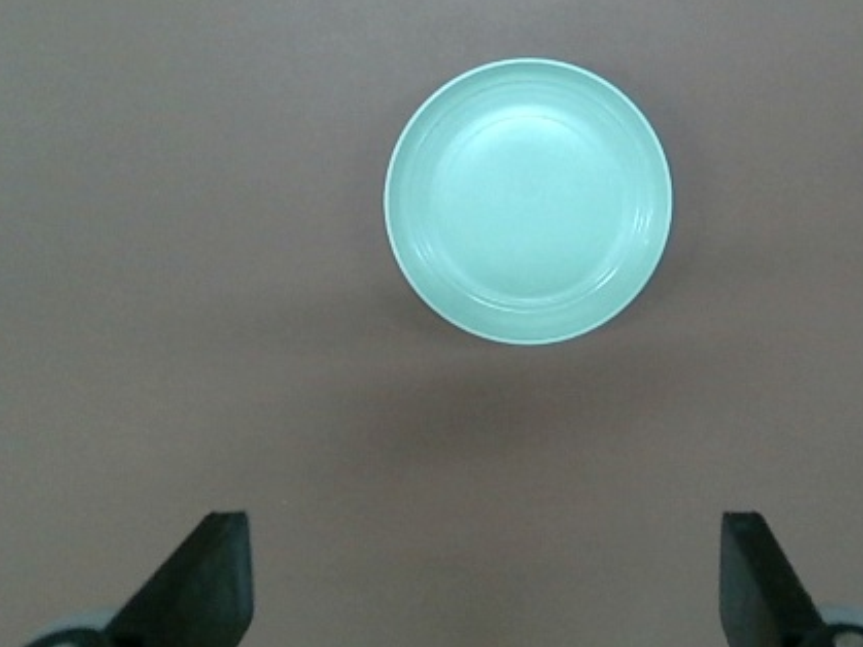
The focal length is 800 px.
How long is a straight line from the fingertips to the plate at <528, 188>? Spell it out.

forty-one centimetres

